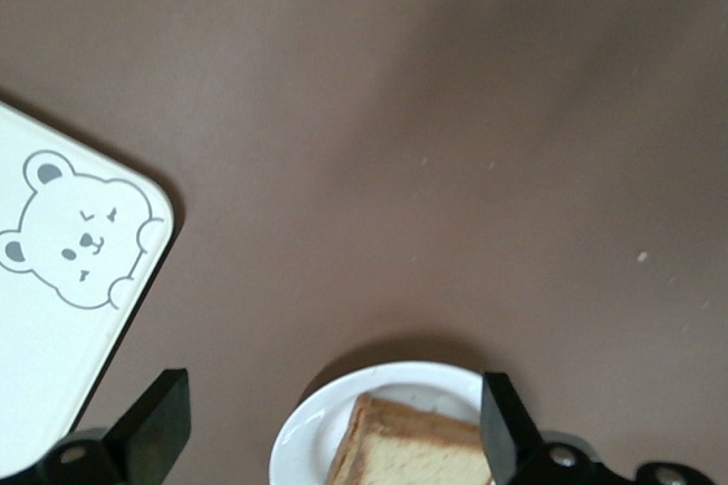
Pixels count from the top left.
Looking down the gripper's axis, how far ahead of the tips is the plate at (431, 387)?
It's 23.5 cm.

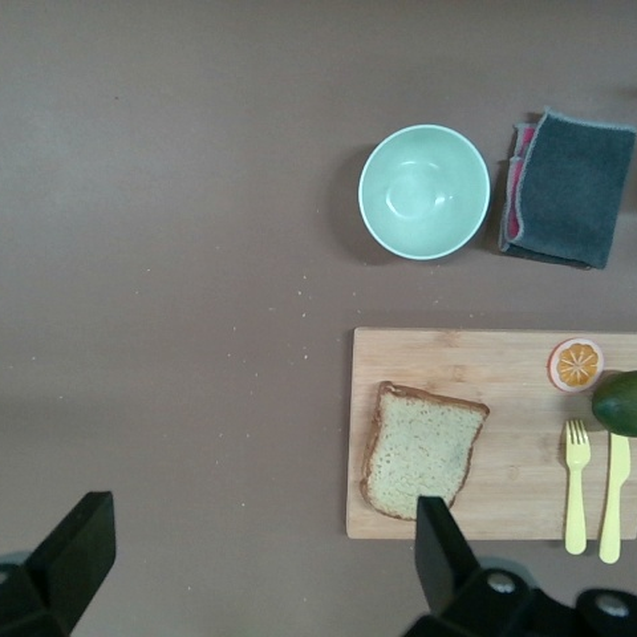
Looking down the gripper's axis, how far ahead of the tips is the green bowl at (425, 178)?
It's 35.4 cm.

